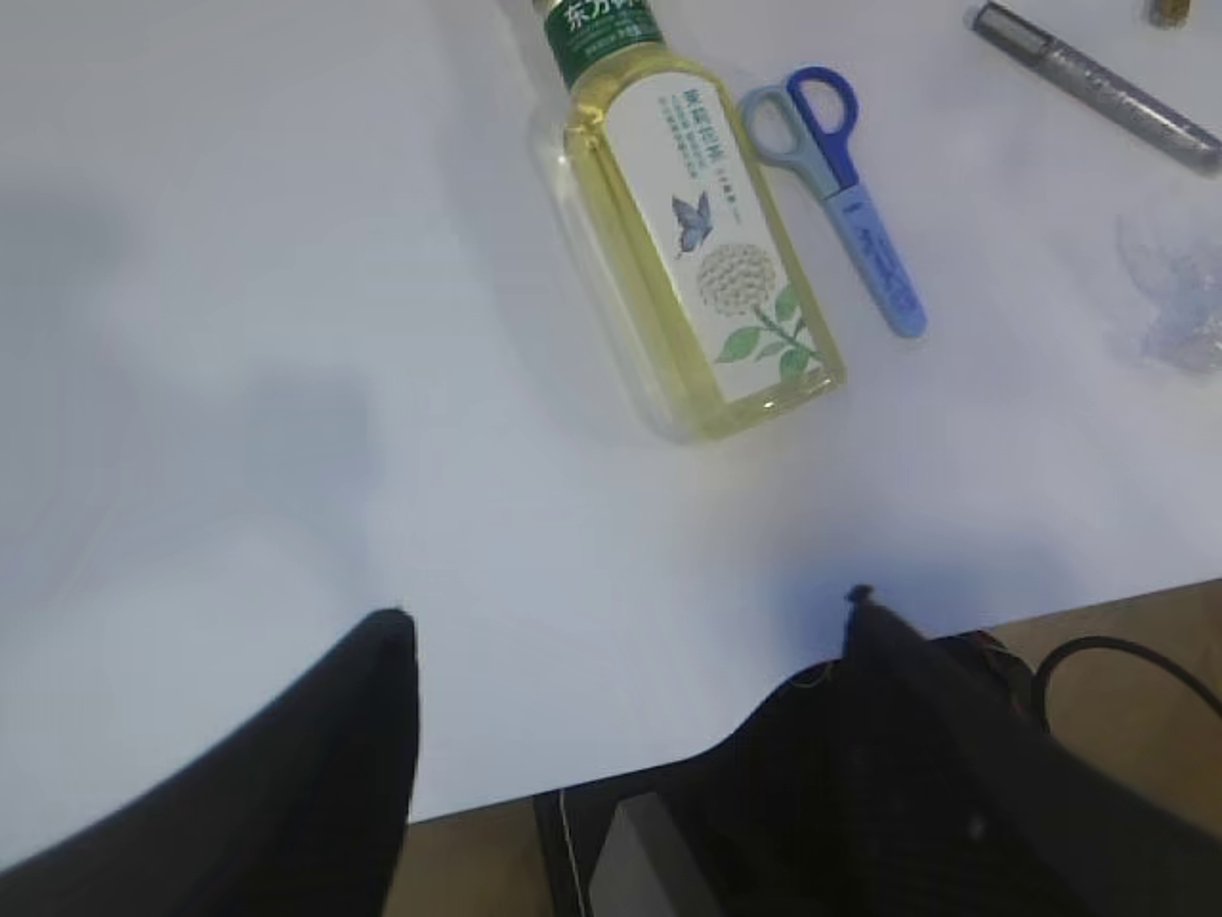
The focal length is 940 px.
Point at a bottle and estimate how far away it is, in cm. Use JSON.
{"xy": [690, 230], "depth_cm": 33.0}
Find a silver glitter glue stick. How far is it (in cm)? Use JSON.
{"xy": [1062, 65], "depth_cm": 41.2}
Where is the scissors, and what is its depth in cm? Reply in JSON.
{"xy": [821, 161], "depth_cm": 39.7}
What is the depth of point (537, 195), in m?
0.388
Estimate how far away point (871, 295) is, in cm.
40.0
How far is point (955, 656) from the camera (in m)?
0.395
